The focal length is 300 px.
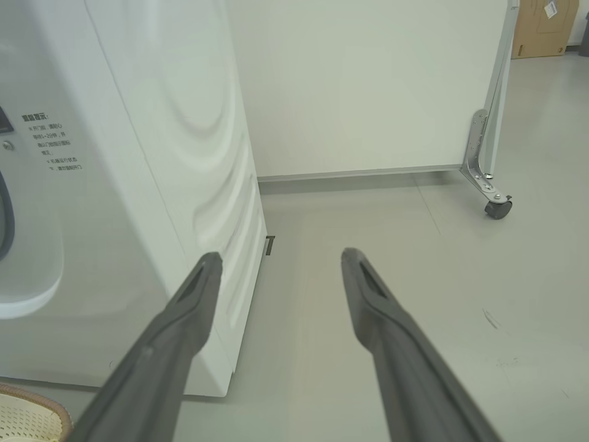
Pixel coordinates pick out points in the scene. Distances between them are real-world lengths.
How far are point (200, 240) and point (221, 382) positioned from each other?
0.226 m

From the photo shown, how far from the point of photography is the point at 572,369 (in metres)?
0.465

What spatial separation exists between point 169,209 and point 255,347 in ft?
1.141

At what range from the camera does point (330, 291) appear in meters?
0.636

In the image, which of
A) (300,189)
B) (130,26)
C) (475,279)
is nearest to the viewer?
(130,26)

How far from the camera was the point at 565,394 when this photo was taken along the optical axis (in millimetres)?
439

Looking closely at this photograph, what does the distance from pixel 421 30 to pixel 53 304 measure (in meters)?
0.845

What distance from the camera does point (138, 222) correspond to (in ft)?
0.868

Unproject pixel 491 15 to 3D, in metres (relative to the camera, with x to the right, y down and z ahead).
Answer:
(0.436, -0.456, 0.660)

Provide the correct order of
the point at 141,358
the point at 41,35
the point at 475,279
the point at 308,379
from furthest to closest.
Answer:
the point at 475,279
the point at 308,379
the point at 41,35
the point at 141,358

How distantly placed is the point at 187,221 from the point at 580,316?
2.227ft

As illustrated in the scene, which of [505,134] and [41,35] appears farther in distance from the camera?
[505,134]

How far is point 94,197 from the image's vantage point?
9.65 inches

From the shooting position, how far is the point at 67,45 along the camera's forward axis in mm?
190

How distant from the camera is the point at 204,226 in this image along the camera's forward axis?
0.403 meters

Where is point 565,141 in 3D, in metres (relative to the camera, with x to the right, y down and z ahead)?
(0.913, -0.267, 1.012)

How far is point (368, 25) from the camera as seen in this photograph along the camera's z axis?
0.669m

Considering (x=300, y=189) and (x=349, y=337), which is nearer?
(x=349, y=337)

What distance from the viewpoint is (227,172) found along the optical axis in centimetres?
49.2

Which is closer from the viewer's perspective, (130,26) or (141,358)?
(141,358)

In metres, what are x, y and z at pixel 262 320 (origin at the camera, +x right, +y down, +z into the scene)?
(-0.061, 0.197, 0.596)

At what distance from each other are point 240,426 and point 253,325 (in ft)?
0.580

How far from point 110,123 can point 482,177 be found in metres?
0.864
